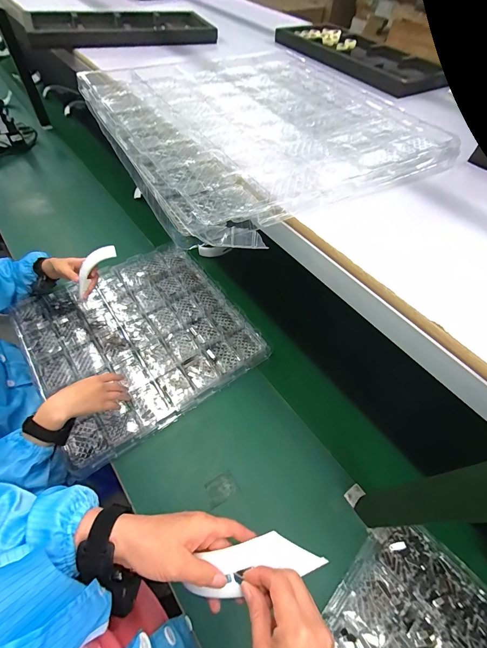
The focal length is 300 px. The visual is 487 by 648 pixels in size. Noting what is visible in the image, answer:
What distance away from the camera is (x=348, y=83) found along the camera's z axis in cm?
64.7

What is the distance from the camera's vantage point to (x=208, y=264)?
1057 mm

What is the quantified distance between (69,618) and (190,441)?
469 mm

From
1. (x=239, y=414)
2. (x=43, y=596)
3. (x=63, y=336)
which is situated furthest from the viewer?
(x=63, y=336)

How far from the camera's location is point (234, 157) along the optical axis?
45.9 centimetres

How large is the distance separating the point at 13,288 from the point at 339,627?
1.008m

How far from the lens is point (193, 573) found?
0.971 feet

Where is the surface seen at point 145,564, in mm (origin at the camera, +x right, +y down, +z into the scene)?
(-93, 229, 286)

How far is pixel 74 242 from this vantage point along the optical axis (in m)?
1.279

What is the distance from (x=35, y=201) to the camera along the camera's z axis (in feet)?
3.772

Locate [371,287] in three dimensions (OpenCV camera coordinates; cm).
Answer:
(15.3, -4.4, 36.0)

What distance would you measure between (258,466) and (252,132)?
0.643 metres

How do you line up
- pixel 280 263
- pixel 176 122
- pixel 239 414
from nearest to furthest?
pixel 176 122, pixel 239 414, pixel 280 263

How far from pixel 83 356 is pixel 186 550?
1.914 feet

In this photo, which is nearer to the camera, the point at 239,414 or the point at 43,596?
the point at 43,596

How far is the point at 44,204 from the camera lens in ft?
3.746

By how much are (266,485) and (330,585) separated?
0.620 ft

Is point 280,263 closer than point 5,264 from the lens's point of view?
No

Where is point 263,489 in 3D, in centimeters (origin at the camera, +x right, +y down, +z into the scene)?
(4.1, 34.3, 62.3)

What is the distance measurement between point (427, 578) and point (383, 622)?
109 millimetres

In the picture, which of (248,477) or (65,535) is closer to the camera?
(65,535)

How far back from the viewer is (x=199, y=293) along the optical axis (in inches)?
34.84

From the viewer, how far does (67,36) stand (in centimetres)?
75.0
